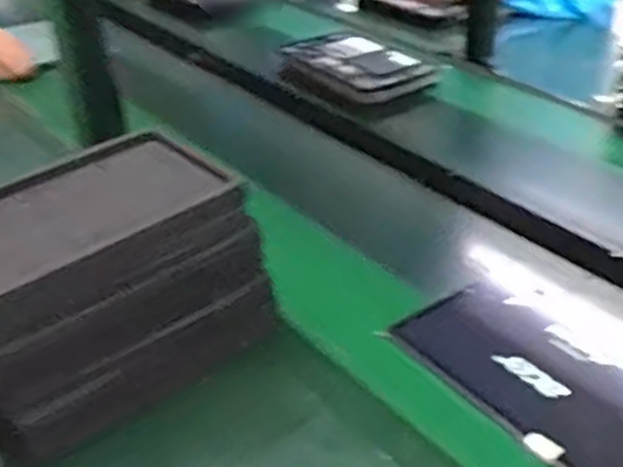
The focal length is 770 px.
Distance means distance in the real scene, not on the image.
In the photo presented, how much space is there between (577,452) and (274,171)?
0.707m

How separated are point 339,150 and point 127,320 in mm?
616

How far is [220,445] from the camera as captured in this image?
644 mm

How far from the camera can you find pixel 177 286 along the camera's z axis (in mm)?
655

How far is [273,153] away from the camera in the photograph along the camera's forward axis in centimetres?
123.6

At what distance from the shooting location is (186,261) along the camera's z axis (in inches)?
25.72

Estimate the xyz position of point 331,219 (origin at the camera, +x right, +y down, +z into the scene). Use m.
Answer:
(0.030, -0.021, 1.141)

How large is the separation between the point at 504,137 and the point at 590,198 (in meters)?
0.181

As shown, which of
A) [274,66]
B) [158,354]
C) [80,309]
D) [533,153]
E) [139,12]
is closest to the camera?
[80,309]

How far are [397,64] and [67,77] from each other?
628 mm

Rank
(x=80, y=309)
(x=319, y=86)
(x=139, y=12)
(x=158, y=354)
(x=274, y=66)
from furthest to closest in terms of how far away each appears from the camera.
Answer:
(x=139, y=12) → (x=274, y=66) → (x=319, y=86) → (x=158, y=354) → (x=80, y=309)

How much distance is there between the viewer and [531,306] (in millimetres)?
755

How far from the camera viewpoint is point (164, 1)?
1.774 m

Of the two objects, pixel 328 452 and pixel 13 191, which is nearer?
pixel 328 452

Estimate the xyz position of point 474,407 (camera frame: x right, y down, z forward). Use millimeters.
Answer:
(138, 147, 650)

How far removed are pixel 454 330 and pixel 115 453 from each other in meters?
0.323

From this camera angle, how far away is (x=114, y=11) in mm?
1755

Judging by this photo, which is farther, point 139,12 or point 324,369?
point 139,12

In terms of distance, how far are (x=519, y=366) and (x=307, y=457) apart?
0.208 m

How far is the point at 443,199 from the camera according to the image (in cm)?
107.3

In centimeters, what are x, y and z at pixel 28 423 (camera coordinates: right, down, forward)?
(-22.3, 15.0, 62.6)

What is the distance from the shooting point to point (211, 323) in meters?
0.693

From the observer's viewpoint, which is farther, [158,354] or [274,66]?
[274,66]
